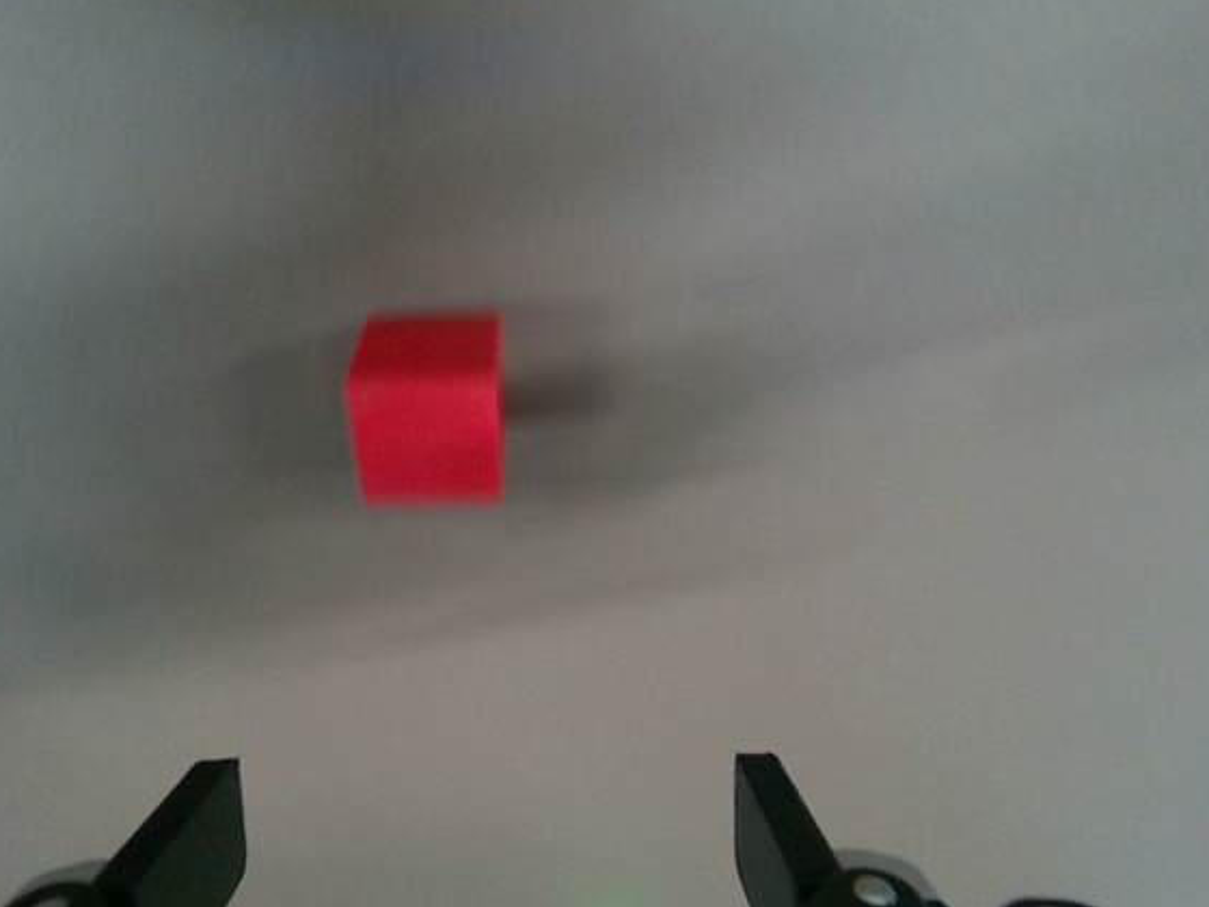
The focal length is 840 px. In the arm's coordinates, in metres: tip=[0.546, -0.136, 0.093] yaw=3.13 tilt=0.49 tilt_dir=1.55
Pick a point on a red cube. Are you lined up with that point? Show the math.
Red cube: pixel (422, 389)
Spot straight below the gripper: (505, 469)
Error right in the picture ≈ -0.017 m
Error up in the picture ≈ 0.047 m
Picture right, in the arm's axes = (cos(yaw), sin(yaw)) = (cos(3.13), sin(3.13)) = (-1.000, 0.012)
Picture up, in the arm's axes = (-sin(yaw), cos(yaw)) = (-0.012, -1.000)
Move = error right · picture right + error up · picture up = -0.017 · (-1.000, 0.012) + 0.047 · (-0.012, -1.000) = (0.016, -0.047) m
New position = tip + move = (0.546, -0.136) + (0.016, -0.047) = (0.562, -0.183) m
Distance to move = √(0.016² + (-0.047)²) = 0.050 m
Lined up (within 0.02 m)? 0.050 ≥ 0.02, so no
